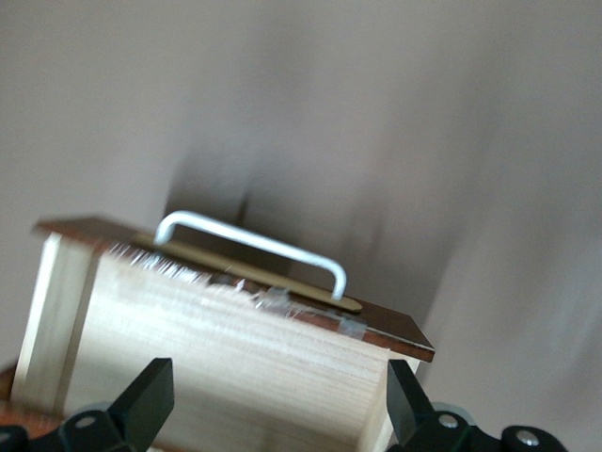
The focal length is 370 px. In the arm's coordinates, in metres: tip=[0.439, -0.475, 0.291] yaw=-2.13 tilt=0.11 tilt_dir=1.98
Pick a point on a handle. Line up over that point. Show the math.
Handle: pixel (203, 223)
Spot straight below the gripper: (310, 237)
Gap right in the picture ~ -0.089 m
Gap up in the picture ~ 0.040 m
Picture right, in the arm's axes = (cos(yaw), sin(yaw)) = (cos(-2.13), sin(-2.13)) = (-0.531, -0.848)
Picture up, in the arm's axes = (-sin(yaw), cos(yaw)) = (0.848, -0.531)
Move = gap right * picture right + gap up * picture up = -0.089 * (-0.531, -0.848) + 0.040 * (0.848, -0.531) = (0.081, 0.054) m
Target = tip + move = (0.439, -0.475) + (0.081, 0.054) = (0.520, -0.421) m
Length of the move = sqrt(0.081**2 + 0.054**2) = 0.097 m
Lined up to begin with (within 0.02 m)? 0.097 >= 0.02, so no
